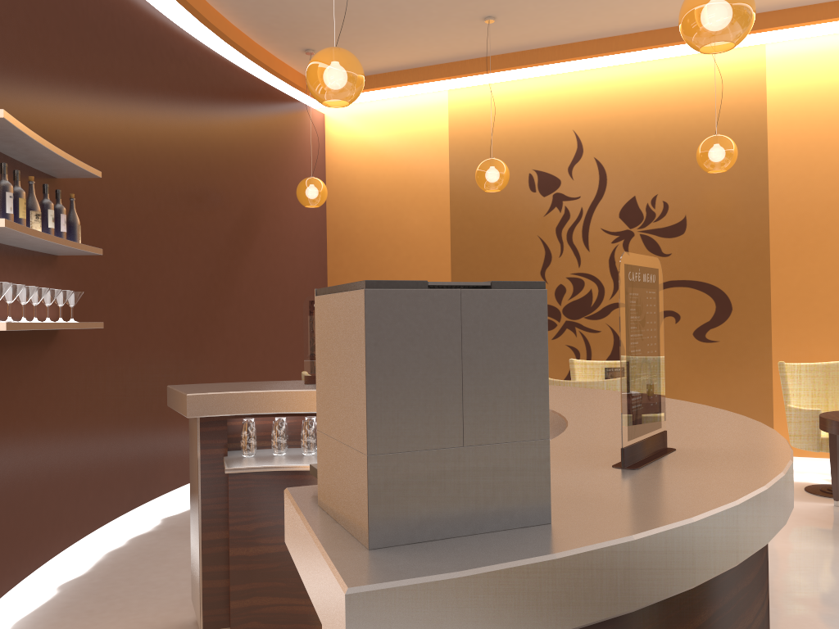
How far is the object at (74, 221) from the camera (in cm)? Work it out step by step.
Edge pixels: (73, 194), (73, 241)
True size ≈ 26.7 cm
Size in pixels = 241 − 194 = 47 px
Focal length ≈ 730 px
Depth = focal length × true size / size in pixels = 730 × 26.7 / 47 = 414.7 cm
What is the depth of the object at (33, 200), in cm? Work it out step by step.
Edge pixels: (31, 176), (34, 229)
True size ≈ 26.8 cm
Size in pixels = √((34 − 31)² + (229 − 176)²) = 53 px
Depth = focal length × true size / size in pixels = 730 × 26.8 / 53 = 369.1 cm
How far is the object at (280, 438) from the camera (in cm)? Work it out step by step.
Edge pixels: (279, 417), (279, 455)
True size ≈ 16.6 cm
Size in pixels = 455 − 417 = 38 px
Depth = focal length × true size / size in pixels = 730 × 16.6 / 38 = 318.9 cm
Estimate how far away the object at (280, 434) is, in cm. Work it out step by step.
Edge pixels: (279, 417), (279, 452)
True size ≈ 15.8 cm
Size in pixels = 452 − 417 = 35 px
Depth = focal length × true size / size in pixels = 730 × 15.8 / 35 = 329.5 cm
